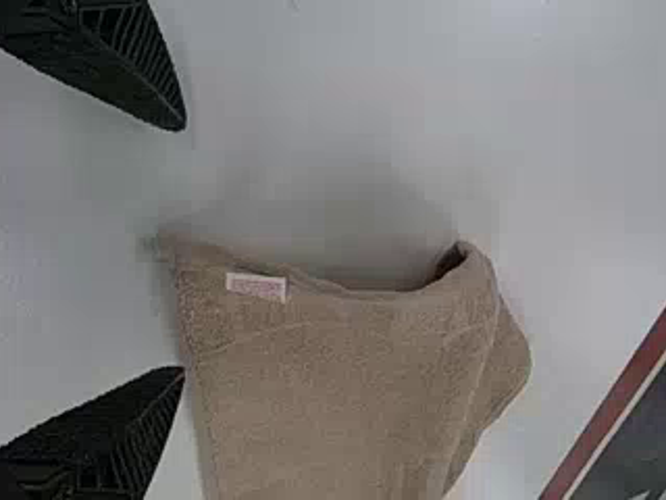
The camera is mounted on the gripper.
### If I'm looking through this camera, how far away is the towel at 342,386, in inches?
12.0 inches.

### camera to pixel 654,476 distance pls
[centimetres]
370.5 centimetres.

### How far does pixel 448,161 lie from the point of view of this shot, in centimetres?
25.4 centimetres.

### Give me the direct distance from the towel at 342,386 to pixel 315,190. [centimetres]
14.3 centimetres.

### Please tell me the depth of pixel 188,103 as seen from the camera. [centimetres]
19.1 centimetres.

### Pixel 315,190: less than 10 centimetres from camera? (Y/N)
N.

